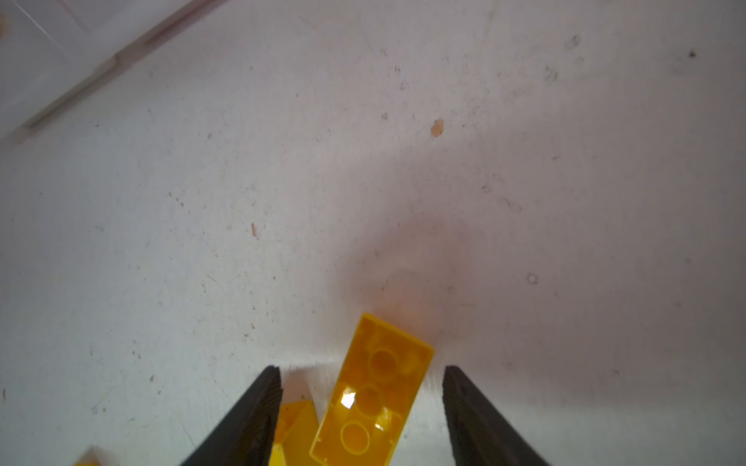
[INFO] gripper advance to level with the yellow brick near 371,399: 0.7 cm
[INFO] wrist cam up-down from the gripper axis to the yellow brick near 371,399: Down by 2.1 cm
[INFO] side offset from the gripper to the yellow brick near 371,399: Right by 0.7 cm
